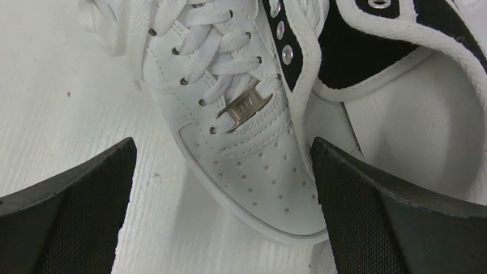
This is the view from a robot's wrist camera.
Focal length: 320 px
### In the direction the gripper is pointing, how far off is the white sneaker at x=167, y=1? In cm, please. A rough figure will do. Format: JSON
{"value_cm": 4}

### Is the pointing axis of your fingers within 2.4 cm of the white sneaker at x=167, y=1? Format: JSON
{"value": false}

